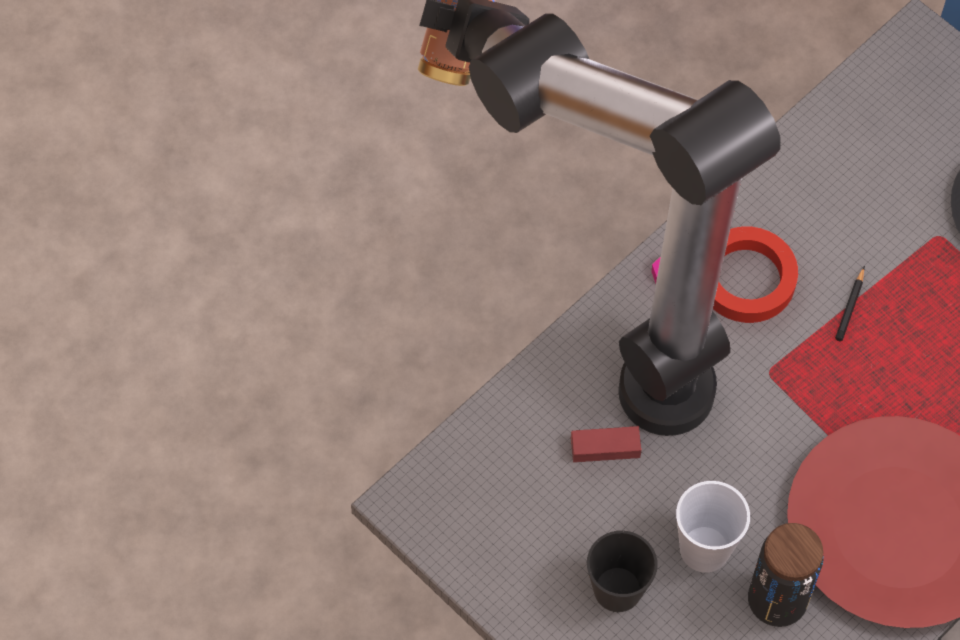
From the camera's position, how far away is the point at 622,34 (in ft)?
12.91

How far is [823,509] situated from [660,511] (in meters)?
0.17

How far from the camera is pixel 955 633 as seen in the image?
3477mm

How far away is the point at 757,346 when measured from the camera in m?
2.73

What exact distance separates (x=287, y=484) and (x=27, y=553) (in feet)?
1.27

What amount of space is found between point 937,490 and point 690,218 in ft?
1.78

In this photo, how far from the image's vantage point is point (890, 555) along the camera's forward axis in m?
2.61

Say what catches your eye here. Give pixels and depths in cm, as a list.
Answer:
- cup [710, 524]: 261.7 cm
- pencil [850, 307]: 273.9 cm

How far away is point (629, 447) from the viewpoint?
8.680 feet

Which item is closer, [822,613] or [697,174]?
[697,174]

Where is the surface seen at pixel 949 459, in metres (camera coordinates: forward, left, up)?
(2.650, -0.510, -0.152)

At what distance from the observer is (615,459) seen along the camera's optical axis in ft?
8.73

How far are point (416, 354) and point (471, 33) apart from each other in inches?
51.26

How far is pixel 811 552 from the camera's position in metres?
2.46

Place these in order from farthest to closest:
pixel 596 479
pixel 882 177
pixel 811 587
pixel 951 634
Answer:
1. pixel 951 634
2. pixel 882 177
3. pixel 596 479
4. pixel 811 587

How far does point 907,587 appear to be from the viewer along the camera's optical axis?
259.3 cm

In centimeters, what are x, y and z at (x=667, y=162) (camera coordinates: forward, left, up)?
(221.7, -17.0, 14.3)

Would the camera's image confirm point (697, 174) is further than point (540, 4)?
No
